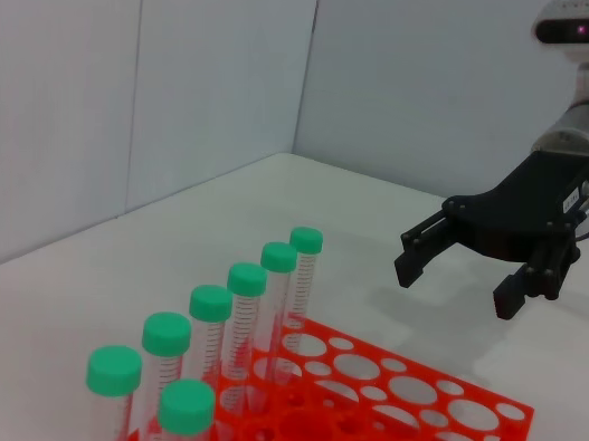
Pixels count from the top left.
Any idea how far the pale wall seen at (171, 79) is from the surface at (433, 155)?
406 millimetres
What depth would a depth sensor at the camera report for the pale wall seen at (171, 79)?
690 millimetres
Camera-to-surface at (370, 134) range?
969 millimetres
camera distance: the surface at (27, 297) less than the surface at (367, 212)? Return a boolean.
true
Straight-line distance, the surface at (367, 212) to the surface at (377, 31)?
261 millimetres
What's the depth of the surface at (399, 154) in this frame?
960 millimetres
